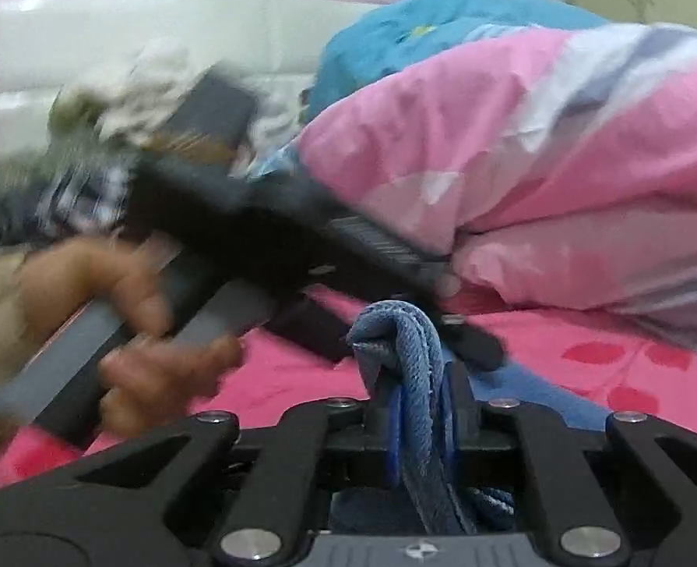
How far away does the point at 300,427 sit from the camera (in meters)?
0.092

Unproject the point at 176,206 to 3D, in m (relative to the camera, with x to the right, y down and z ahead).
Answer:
(-0.074, -0.032, 0.240)

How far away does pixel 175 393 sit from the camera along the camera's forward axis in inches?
9.04

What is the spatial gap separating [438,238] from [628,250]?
0.200 meters

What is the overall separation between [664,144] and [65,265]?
0.452m

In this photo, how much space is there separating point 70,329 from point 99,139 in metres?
0.802

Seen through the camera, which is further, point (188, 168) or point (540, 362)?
point (540, 362)

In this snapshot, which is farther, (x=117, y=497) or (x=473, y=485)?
(x=473, y=485)

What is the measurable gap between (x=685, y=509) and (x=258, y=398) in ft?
1.255

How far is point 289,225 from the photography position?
231mm

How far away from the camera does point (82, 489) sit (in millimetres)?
68

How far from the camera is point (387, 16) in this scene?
866 mm

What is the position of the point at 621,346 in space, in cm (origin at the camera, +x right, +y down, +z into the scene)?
(24.4, 6.0, 48.3)

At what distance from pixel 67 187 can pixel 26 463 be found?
0.421 meters

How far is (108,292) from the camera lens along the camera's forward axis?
0.235 metres

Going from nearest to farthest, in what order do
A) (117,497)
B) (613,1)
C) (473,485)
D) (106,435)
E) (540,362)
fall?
(117,497) → (473,485) → (106,435) → (540,362) → (613,1)

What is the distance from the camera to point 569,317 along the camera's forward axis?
53.7cm

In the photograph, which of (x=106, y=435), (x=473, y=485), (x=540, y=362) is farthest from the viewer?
(x=540, y=362)

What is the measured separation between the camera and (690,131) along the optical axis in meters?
0.419

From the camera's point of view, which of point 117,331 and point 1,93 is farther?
point 1,93

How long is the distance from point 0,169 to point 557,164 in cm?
83.9

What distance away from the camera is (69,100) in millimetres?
923

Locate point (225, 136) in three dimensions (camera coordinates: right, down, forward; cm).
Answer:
(-5.6, -6.4, 25.1)
